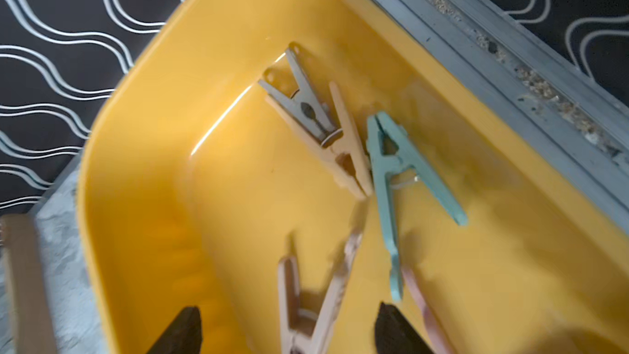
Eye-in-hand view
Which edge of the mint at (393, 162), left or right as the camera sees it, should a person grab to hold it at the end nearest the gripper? left
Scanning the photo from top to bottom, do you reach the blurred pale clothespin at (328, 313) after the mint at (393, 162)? yes
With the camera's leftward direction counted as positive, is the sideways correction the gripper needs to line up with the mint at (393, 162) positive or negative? negative
